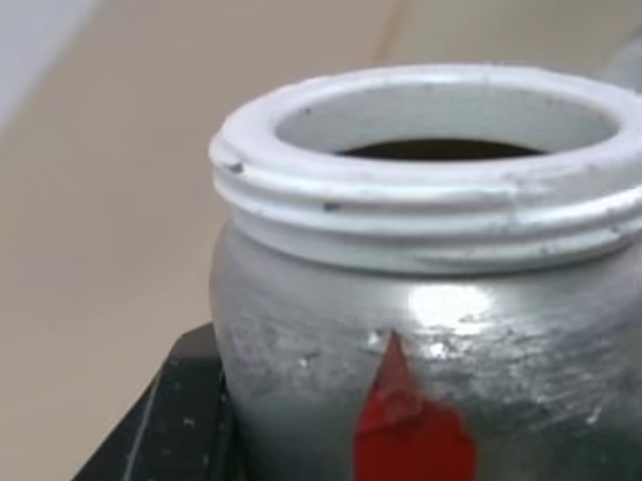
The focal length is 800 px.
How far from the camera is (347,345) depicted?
0.06 m

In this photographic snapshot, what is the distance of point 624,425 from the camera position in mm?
61

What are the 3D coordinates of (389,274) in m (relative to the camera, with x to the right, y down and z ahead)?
(0.005, 0.003, 0.058)

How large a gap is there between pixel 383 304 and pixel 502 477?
0.054 ft

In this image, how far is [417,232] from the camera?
56mm

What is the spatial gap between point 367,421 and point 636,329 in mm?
22

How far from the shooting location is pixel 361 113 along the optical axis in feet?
0.26

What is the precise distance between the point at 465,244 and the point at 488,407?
0.01 meters

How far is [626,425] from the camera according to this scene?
0.06m

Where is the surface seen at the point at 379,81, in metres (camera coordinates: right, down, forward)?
(0.006, -0.016, 0.079)

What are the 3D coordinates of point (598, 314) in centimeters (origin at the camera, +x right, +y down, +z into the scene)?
(2.1, 0.6, 5.8)

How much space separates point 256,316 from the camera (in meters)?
0.07

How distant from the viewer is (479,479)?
60 mm

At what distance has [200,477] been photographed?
0.06m

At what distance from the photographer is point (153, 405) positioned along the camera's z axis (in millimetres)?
71
